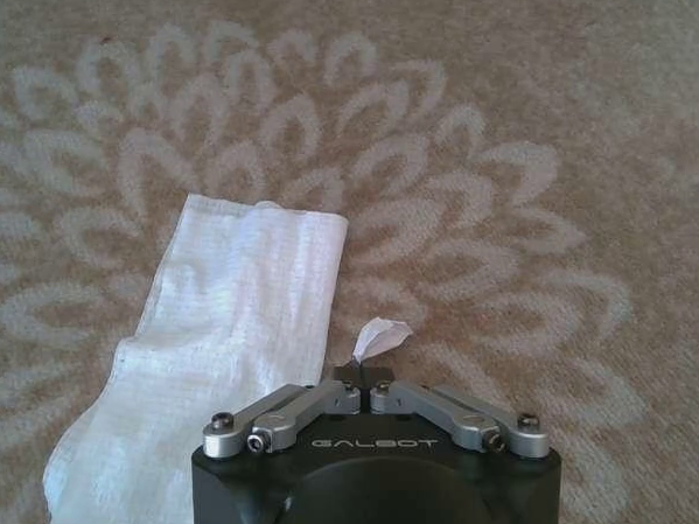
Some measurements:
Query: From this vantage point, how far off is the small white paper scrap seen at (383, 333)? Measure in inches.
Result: 9.4 in
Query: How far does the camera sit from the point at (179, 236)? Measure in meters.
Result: 0.255 m
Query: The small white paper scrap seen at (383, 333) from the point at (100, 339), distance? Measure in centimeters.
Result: 14.5 cm
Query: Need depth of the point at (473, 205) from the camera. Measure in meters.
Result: 0.283 m
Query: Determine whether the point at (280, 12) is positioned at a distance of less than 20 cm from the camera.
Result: No
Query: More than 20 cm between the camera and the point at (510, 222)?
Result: Yes
